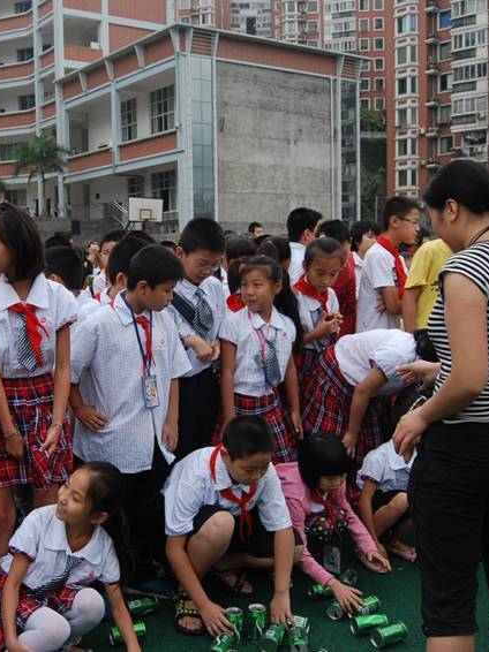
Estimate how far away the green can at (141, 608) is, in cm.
346.3
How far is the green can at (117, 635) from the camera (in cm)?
319.7
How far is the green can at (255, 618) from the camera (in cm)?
324.8
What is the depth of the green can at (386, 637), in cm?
314.4
